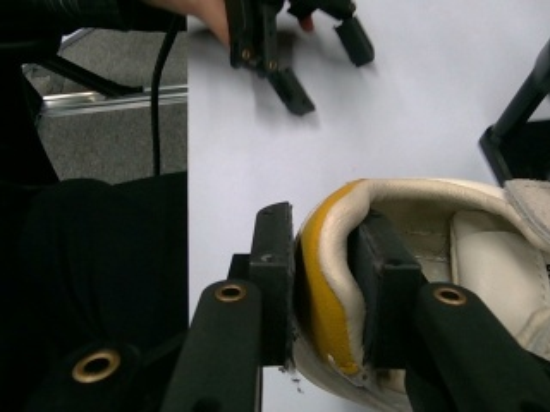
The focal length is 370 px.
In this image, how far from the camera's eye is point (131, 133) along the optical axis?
3.733 ft

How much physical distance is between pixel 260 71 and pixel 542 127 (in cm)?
21.5

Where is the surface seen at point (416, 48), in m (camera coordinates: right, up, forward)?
(0.132, 0.147, 0.345)

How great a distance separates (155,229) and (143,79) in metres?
1.03

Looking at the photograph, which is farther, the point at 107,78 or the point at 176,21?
the point at 107,78

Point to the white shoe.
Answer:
[470, 258]

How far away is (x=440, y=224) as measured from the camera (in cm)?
12.0

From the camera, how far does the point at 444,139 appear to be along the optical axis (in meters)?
0.29

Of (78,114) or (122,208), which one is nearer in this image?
(122,208)

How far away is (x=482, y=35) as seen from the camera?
13.75 inches

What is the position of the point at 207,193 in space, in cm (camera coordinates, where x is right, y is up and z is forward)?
(-5.0, 0.9, 27.6)

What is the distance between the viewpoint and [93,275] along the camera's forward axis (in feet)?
1.05

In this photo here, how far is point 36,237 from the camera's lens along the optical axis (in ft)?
1.07

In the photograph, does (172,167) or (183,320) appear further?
(172,167)

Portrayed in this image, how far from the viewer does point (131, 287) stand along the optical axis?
32.5cm

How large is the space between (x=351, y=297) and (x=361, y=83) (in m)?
0.29

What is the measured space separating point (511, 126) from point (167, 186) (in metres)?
0.30

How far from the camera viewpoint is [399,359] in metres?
0.07
